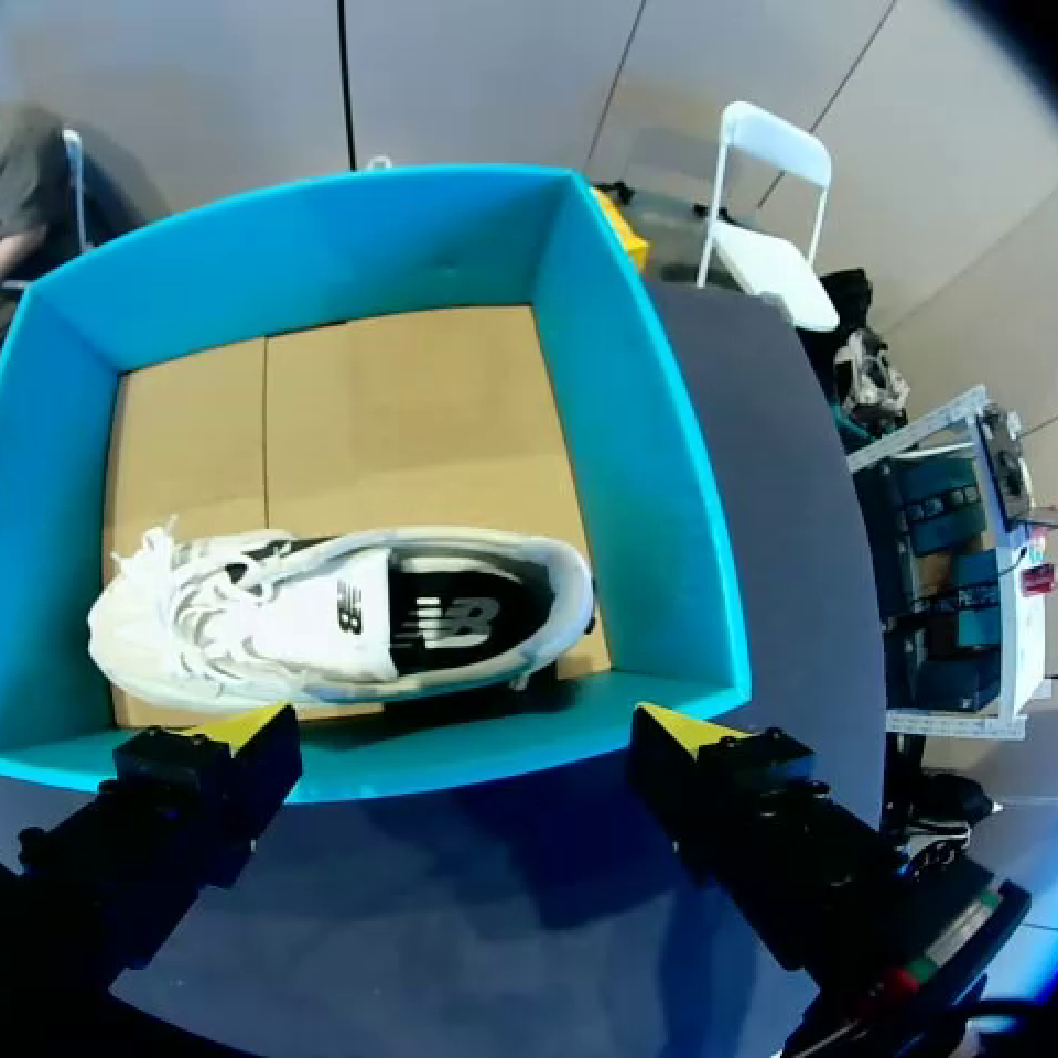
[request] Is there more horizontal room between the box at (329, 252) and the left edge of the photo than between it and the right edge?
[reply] no
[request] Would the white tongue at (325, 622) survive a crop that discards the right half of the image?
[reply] yes
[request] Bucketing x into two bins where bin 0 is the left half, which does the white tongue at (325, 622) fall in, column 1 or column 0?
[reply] column 0
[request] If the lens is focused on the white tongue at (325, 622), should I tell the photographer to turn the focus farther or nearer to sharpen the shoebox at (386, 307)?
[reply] farther
